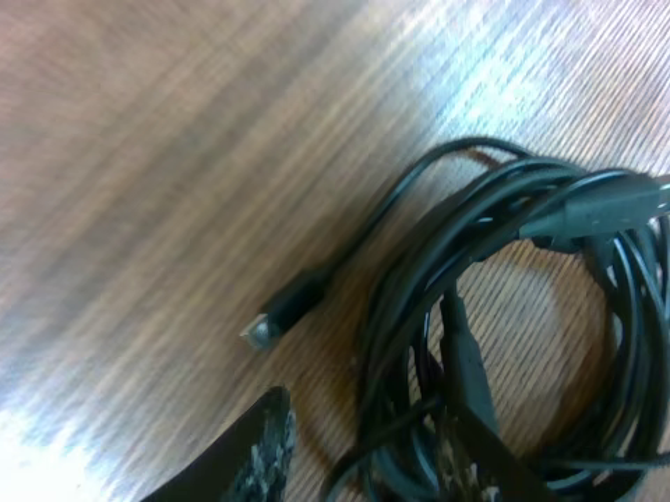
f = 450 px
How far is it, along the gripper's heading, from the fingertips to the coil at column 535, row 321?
50 millimetres
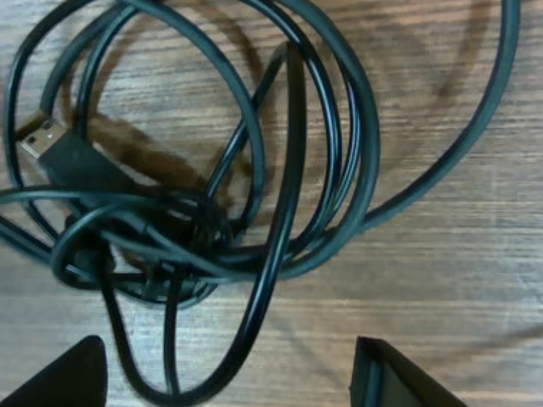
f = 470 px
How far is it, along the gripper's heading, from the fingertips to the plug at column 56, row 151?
53 millimetres
